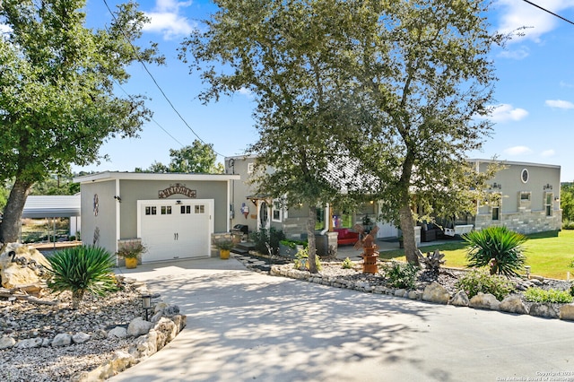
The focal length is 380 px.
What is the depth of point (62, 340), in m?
5.607
